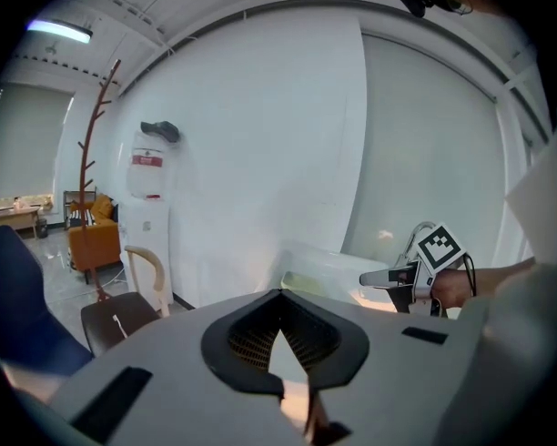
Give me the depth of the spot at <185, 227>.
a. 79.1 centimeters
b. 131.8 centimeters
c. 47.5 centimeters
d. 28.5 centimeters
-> a. 79.1 centimeters
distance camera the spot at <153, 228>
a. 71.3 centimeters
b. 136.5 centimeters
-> a. 71.3 centimeters
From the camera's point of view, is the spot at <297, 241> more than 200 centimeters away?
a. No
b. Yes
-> a. No
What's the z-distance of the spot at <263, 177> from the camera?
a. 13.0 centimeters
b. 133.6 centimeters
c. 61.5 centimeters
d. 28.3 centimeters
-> c. 61.5 centimeters
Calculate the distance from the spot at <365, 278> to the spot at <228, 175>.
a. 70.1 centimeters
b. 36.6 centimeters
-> a. 70.1 centimeters
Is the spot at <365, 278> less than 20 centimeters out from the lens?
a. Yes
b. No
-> b. No
